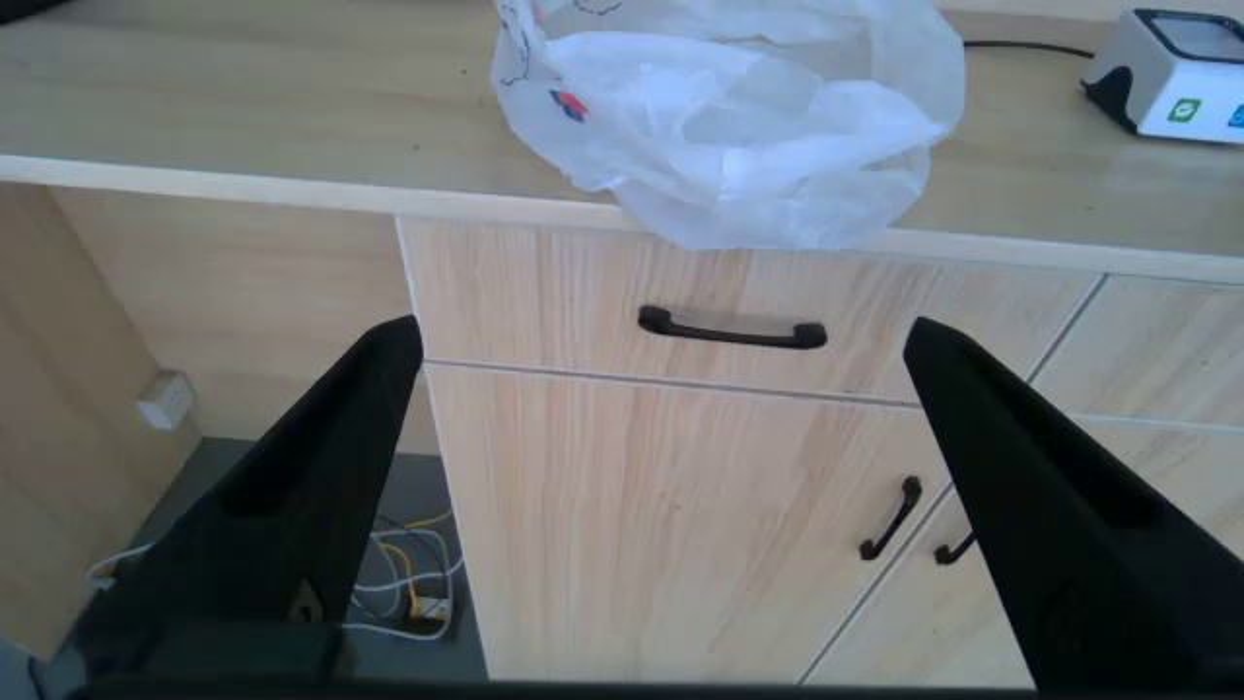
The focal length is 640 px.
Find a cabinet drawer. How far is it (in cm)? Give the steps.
Position in the image: (533, 294)
Endpoints: (417, 288), (1050, 342)
Span in pixels = sqrt((1050 - 417)**2 + (342 - 288)**2) = 635 px
Real span ~ 43.4 cm
Distance from the camera = focal length * real span / span in pixels = 640 * 43.4 / 635 = 43.7 cm
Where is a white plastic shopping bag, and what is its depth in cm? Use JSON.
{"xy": [753, 113], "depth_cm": 30.5}
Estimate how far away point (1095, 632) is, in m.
0.08
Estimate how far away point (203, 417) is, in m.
1.26
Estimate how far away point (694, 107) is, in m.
0.30
